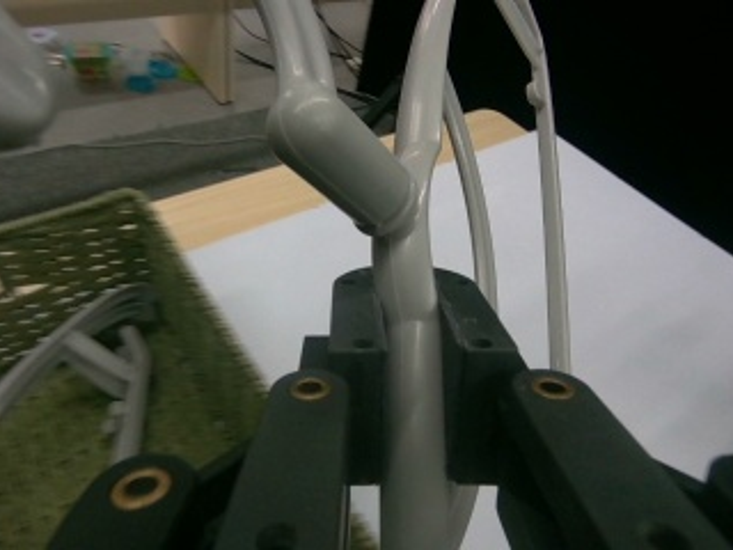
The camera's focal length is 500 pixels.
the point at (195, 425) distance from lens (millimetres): 335
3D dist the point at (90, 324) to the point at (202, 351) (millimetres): 84
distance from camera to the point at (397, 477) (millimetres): 79
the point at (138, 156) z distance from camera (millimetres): 1604
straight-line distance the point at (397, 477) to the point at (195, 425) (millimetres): 292
